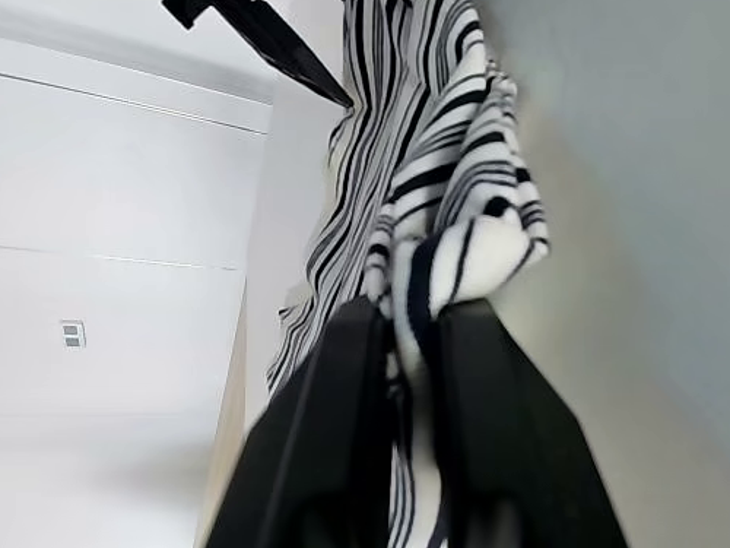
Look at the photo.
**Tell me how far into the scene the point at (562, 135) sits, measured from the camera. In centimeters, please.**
It's roughly 11.1 centimeters from the lens.

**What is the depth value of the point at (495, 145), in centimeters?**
Somewhere near 9.5 centimeters.

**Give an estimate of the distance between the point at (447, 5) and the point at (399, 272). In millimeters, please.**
They're about 112 millimeters apart.

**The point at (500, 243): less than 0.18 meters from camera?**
Yes.

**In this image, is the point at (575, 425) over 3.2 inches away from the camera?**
No.

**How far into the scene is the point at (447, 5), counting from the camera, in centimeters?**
It's about 14.6 centimeters away.

